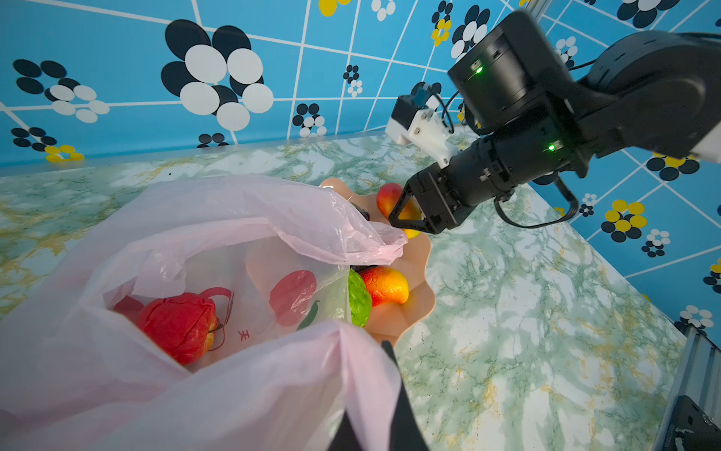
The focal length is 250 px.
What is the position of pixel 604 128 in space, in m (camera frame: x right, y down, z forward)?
(0.153, -0.050, 0.169)

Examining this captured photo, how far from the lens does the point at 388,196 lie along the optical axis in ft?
1.180

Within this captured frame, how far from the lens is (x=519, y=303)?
17.98 inches

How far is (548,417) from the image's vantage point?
350 mm

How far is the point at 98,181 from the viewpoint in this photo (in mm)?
364

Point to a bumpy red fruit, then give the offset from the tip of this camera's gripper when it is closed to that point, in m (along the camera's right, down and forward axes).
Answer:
[179,326], offset (-0.185, 0.052, 0.143)

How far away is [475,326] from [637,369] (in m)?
0.315

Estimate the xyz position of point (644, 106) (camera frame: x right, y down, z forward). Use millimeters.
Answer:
(164, -58, 154)

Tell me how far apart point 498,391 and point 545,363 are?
109 millimetres

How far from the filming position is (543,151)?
0.206 meters

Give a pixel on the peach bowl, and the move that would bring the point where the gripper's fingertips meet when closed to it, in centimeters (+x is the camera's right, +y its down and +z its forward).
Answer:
[421, 301], offset (6.2, 6.5, 24.5)

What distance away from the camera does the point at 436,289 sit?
0.422m

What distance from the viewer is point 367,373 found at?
7.5cm

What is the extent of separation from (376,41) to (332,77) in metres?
0.114

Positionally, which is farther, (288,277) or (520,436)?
(520,436)

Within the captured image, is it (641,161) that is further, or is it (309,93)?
(641,161)

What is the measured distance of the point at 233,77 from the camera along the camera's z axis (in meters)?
0.433

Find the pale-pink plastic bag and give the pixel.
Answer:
[203,230]

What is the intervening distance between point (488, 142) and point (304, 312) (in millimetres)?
243

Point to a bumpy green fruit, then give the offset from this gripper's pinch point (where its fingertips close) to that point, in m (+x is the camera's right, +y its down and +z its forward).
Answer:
(359,299), offset (-0.018, 0.045, 0.192)

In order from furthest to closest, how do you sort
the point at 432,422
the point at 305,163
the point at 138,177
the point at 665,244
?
the point at 665,244, the point at 305,163, the point at 138,177, the point at 432,422
